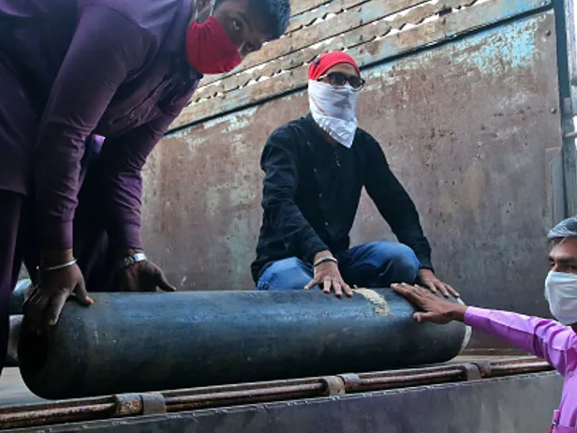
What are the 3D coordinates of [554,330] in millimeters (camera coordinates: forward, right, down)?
(1772, 703, 300)

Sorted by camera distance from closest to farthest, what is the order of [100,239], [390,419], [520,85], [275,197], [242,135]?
1. [390,419]
2. [100,239]
3. [275,197]
4. [520,85]
5. [242,135]

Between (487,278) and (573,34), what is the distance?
1163mm

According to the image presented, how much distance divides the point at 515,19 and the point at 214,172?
226 cm

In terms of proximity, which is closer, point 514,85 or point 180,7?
point 180,7

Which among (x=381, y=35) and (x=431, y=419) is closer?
(x=431, y=419)

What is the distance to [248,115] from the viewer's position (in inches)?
174

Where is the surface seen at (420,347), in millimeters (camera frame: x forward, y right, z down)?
(2092, 408, 405)

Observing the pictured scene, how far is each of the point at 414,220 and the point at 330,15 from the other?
5.52ft

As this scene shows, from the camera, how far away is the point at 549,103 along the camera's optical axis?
295cm

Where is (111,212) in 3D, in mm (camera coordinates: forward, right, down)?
(2107, -547, -13)

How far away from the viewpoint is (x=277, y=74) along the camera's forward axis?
4.23 meters

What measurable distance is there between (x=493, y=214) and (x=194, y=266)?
226cm

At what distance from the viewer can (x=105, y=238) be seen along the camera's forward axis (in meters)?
2.15

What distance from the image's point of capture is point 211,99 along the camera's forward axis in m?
4.72

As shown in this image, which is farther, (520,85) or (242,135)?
(242,135)

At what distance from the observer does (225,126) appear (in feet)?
15.1

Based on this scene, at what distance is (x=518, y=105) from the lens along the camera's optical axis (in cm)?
305

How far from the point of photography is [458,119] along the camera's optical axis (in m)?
3.25

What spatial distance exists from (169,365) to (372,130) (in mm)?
2272

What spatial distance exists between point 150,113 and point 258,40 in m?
0.43

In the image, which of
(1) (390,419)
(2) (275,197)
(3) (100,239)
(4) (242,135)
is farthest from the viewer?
(4) (242,135)

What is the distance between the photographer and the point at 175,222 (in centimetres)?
483
